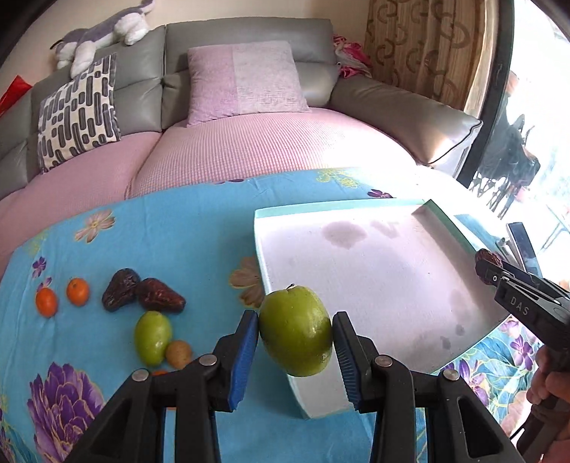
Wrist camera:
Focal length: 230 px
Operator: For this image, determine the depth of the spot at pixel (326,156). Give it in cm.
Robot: 48.8 cm
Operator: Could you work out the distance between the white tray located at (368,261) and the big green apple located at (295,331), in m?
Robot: 0.192 m
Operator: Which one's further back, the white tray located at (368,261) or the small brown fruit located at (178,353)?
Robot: the white tray
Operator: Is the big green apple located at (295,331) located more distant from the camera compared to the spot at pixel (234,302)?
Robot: no
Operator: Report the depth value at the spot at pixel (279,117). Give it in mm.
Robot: 633 mm
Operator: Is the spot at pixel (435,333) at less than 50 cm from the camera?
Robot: yes
